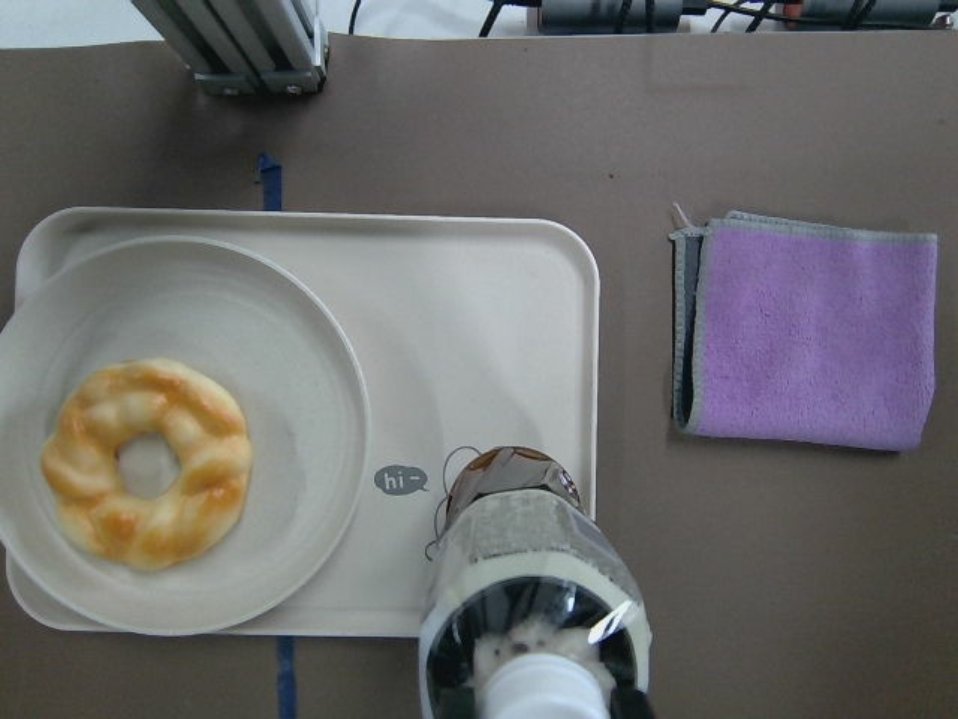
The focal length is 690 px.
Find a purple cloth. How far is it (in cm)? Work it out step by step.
Pixel: (803, 330)
Opposite edges: (791, 441), (809, 224)
Size in the image = √((809 − 791)² + (441 − 224)²) = 218 px
True size ≈ 11.6 cm
Depth = focal length × true size ÷ size in the image = 690 × 11.6 ÷ 218 = 36.7 cm
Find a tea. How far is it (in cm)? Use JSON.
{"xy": [529, 592], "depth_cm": 18.3}
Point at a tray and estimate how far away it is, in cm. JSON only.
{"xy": [464, 330], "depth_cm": 37.6}
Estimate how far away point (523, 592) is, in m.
0.18
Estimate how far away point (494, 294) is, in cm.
37.6
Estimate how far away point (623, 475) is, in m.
0.38
